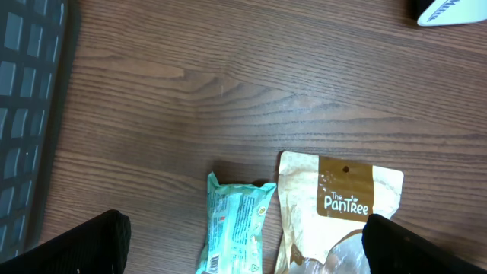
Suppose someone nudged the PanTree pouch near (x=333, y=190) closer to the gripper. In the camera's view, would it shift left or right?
left
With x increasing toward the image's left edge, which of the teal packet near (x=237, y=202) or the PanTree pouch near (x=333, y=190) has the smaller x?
the PanTree pouch
